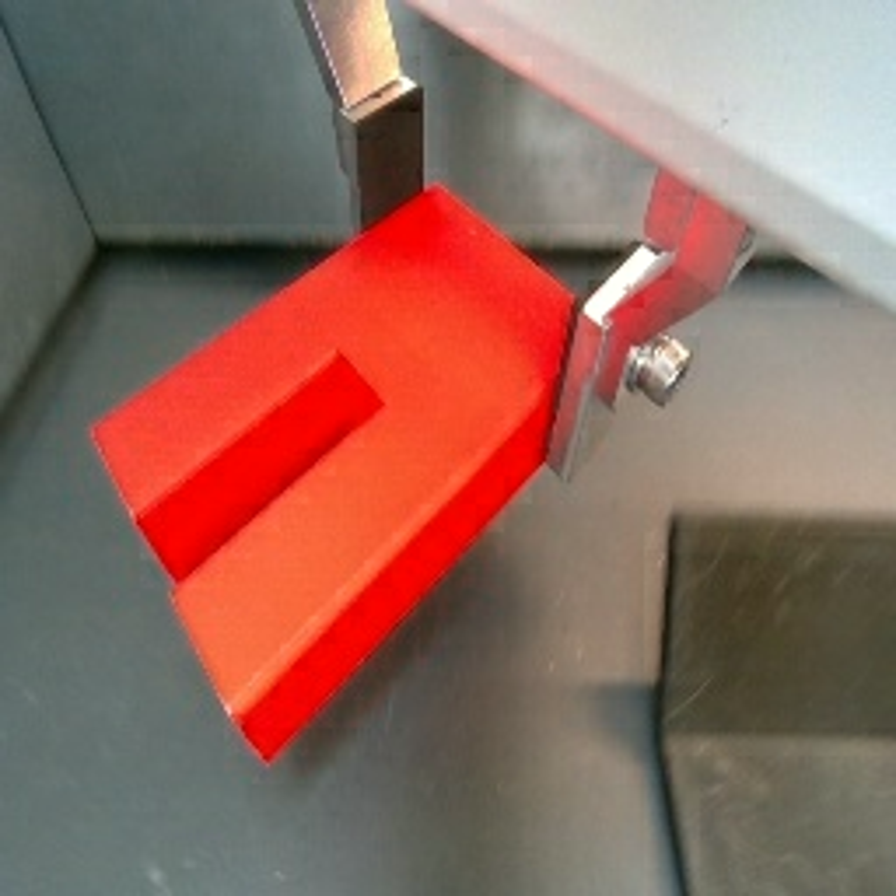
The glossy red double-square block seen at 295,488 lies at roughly 0.12 m from the camera.
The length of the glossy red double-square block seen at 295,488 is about 0.11 m.
